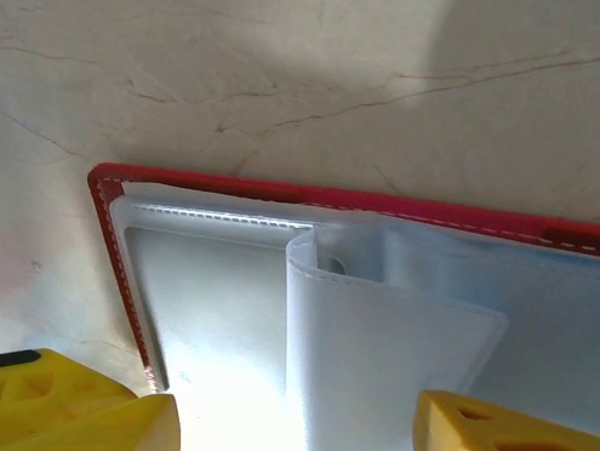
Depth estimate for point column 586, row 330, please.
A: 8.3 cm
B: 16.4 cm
A

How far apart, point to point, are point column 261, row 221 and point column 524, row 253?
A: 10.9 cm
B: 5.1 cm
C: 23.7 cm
B

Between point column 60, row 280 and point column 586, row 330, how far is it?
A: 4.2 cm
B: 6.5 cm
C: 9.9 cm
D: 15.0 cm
D

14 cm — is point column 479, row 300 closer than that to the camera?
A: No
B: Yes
B

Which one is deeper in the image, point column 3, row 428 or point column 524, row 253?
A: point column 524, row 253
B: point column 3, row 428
B

